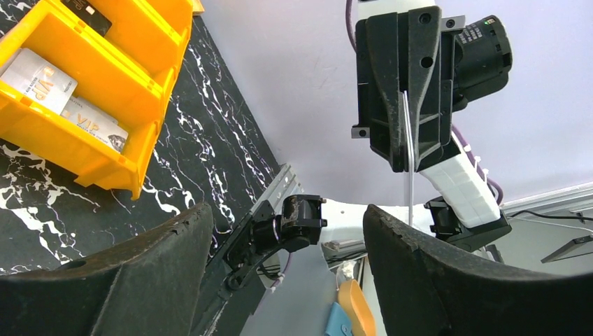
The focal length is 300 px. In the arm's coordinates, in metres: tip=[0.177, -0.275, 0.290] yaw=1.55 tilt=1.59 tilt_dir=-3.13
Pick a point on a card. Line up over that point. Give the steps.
Card: at (409, 164)
Going straight down, the gripper lands at: (9, 302)
Gap right in the picture ≈ 0.040 m
Gap up in the picture ≈ 0.033 m
Picture right, in the arm's axes = (cos(yaw), sin(yaw)) = (cos(1.55), sin(1.55)) = (0.021, 1.000)
Picture up, in the arm's axes = (-sin(yaw), cos(yaw)) = (-1.000, 0.021)
Move = gap right × picture right + gap up × picture up = 0.040 × (0.021, 1.000) + 0.033 × (-1.000, 0.021) = (-0.032, 0.041) m
New position = tip + move = (0.177, -0.275) + (-0.032, 0.041) = (0.145, -0.234) m
Distance to move = √((-0.032)² + 0.041²) = 0.052 m
Lined up before moving (within 0.02 m)? 0.052 ≥ 0.02, so no
